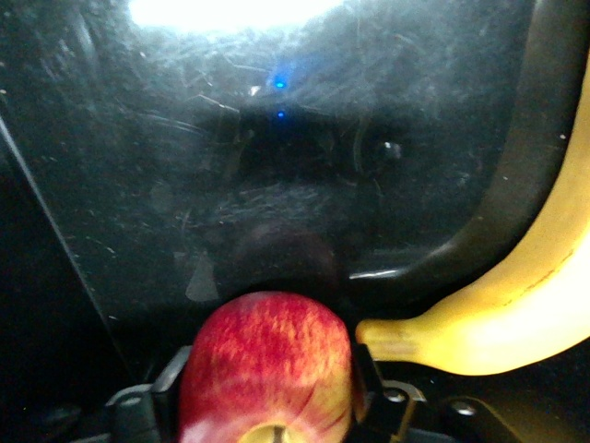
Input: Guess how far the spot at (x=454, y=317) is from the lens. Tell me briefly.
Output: It's roughly 152 millimeters from the lens.
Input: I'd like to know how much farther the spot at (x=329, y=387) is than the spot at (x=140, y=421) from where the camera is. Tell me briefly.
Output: Just about 24 millimeters.
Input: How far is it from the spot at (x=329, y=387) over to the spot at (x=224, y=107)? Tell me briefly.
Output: My estimate is 108 millimeters.
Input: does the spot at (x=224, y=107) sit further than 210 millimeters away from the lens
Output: Nope
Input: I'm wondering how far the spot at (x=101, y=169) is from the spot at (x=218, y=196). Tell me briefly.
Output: 48 millimeters
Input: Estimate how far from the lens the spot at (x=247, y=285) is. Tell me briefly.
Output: Somewhere near 167 millimeters.
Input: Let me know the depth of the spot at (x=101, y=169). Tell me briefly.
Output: Maybe 145 millimeters.
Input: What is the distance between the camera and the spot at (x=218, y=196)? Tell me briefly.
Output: Looks like 150 millimeters.
